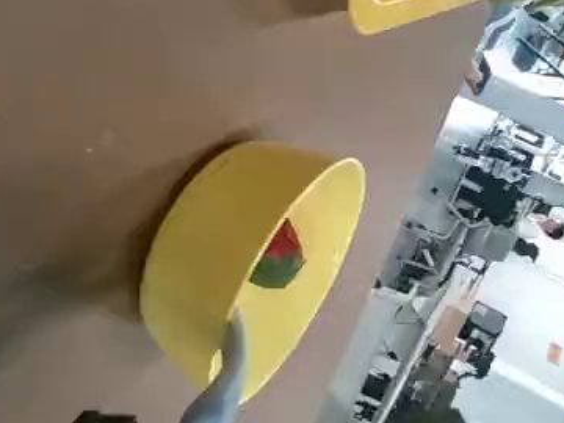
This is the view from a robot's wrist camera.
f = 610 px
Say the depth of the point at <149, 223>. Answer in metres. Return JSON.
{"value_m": 0.230}
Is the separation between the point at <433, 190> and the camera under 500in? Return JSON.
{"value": true}
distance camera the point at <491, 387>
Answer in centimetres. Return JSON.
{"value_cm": 633.6}
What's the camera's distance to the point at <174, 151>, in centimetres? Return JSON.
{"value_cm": 22.1}
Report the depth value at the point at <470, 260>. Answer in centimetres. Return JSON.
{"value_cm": 600.8}
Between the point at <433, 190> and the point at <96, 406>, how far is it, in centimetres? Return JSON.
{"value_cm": 569.2}
